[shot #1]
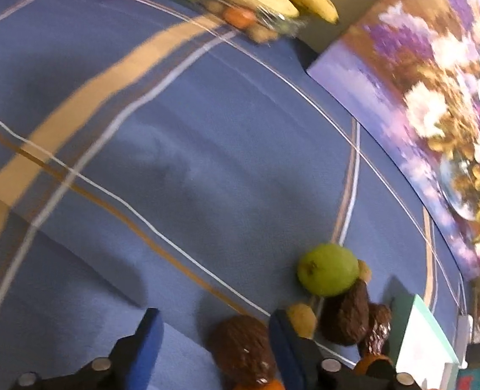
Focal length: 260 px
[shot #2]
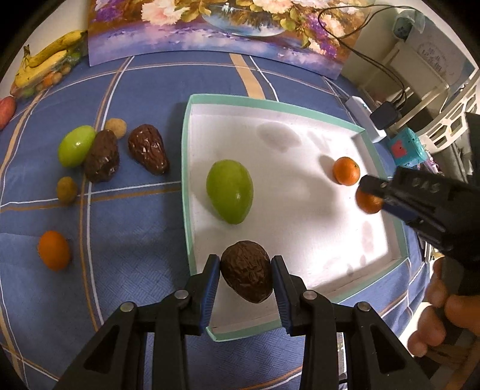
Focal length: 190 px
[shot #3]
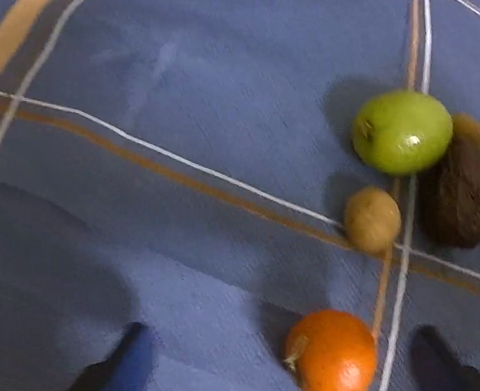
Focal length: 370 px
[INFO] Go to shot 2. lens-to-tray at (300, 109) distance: 21.2 cm
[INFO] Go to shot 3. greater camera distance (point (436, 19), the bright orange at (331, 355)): Point (436, 19)
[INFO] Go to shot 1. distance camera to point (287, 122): 24.5 cm
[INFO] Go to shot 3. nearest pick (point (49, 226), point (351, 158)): Point (49, 226)
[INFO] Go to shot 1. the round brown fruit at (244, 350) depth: 11.6 cm
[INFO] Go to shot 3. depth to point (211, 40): 17.7 cm
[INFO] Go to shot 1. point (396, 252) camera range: 27.0 cm
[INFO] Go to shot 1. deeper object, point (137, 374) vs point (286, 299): Point (286, 299)
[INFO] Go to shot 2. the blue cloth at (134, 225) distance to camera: 14.2 cm
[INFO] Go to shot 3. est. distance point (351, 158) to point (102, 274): 12.2 cm
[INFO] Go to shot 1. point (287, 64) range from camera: 30.2 cm
